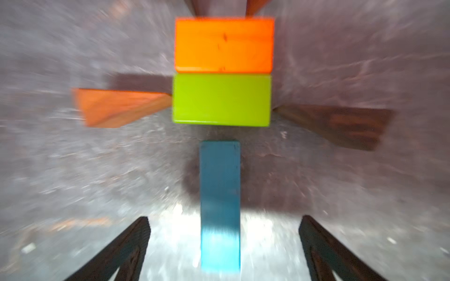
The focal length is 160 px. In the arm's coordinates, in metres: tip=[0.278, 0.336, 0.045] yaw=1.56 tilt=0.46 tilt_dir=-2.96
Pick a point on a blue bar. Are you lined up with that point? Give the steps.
Blue bar: pixel (220, 194)
Spot straight below the gripper: (226, 211)
Offset right in the image ≈ -0.003 m
Offset up in the image ≈ 0.012 m
Image right, in the arm's axes = (cos(yaw), sin(yaw)) = (cos(1.56), sin(1.56)) = (0.011, 1.000)
Image up, in the arm's axes = (-sin(yaw), cos(yaw)) = (-1.000, 0.011)
Move = offset right · image right + offset up · image up = -0.003 · (0.011, 1.000) + 0.012 · (-1.000, 0.011) = (-0.012, -0.003) m
New position = tip + move = (0.278, 0.336) + (-0.012, -0.003) = (0.266, 0.333) m
Length of the move = √((-0.012)² + (-0.003)²) = 0.012 m
Lined up (within 0.02 m)? 0.012 < 0.02, so yes
